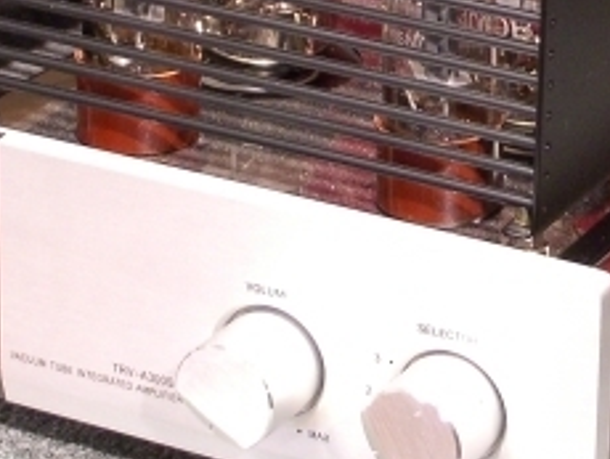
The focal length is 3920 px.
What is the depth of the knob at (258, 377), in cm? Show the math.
Opposite edges: (202, 421), (305, 329)
Physical size ~ 3.5 cm
Size in the image = sqrt((305 - 202)**2 + (421 - 329)**2) = 138 px
Distance from the camera = focal length * physical size / size in the image = 3920 * 3.5 / 138 = 99.4 cm
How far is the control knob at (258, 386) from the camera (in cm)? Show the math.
Opposite edges: (202, 421), (305, 329)
Physical size ~ 3.5 cm
Size in the image = sqrt((305 - 202)**2 + (421 - 329)**2) = 138 px
Distance from the camera = focal length * physical size / size in the image = 3920 * 3.5 / 138 = 99.4 cm
